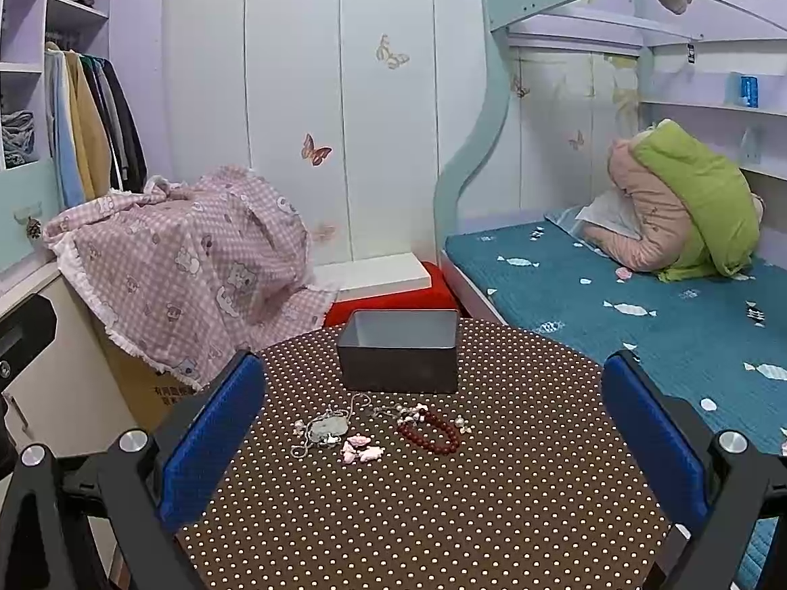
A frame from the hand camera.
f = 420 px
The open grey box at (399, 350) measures 14 centimetres across.
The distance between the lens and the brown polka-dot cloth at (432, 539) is 28 centimetres.
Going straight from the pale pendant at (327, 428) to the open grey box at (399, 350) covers 12 centimetres.
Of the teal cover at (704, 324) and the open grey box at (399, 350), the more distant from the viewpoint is the teal cover.
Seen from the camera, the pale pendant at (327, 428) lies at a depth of 42 centimetres.
